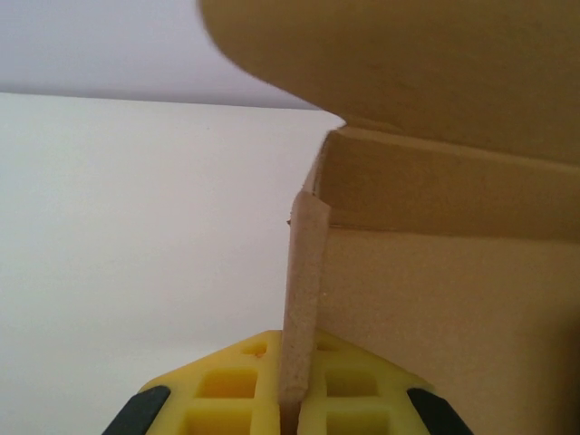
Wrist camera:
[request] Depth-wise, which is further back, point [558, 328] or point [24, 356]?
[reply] point [24, 356]
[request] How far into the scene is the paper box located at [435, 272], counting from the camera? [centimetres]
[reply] 12.9
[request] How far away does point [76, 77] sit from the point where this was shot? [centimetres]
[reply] 44.5
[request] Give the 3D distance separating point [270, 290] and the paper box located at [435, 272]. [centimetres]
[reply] 20.2
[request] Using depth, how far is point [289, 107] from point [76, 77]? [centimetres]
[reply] 27.4
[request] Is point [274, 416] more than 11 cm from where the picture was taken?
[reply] nope
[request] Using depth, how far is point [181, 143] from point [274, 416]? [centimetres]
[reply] 39.8
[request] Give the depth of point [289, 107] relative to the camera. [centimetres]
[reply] 48.7
